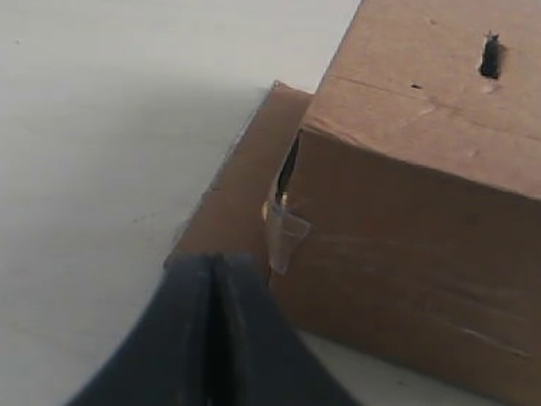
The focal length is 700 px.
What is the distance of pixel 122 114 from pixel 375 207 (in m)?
0.215

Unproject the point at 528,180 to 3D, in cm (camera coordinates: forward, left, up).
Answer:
(26.8, -9.3, 0.9)

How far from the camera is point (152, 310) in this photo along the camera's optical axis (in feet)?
0.313

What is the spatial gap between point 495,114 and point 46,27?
1.124ft

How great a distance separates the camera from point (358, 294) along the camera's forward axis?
12.18 inches

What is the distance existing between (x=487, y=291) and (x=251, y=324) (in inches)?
8.42

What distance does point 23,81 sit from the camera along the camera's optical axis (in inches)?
17.76

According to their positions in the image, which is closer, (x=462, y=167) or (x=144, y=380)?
(x=144, y=380)

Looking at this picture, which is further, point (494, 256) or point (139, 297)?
point (139, 297)

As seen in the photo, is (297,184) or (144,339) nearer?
(144,339)

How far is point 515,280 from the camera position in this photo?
282mm

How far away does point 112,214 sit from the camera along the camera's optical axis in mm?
371

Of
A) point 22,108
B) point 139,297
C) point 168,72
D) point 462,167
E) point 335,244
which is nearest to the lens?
point 462,167

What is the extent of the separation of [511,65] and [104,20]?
0.316 metres

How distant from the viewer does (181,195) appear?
15.33 inches

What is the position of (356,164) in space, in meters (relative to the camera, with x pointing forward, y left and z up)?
(0.273, -0.033, 0.015)

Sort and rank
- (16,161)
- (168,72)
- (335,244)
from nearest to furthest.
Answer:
1. (335,244)
2. (16,161)
3. (168,72)

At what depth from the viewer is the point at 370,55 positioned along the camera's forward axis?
1.065ft

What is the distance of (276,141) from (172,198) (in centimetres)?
8.0

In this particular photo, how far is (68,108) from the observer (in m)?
0.435

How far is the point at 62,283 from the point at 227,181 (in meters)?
0.110

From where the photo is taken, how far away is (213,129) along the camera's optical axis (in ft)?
1.441

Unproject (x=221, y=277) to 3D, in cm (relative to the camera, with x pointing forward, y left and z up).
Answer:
(10.6, 0.7, -1.1)
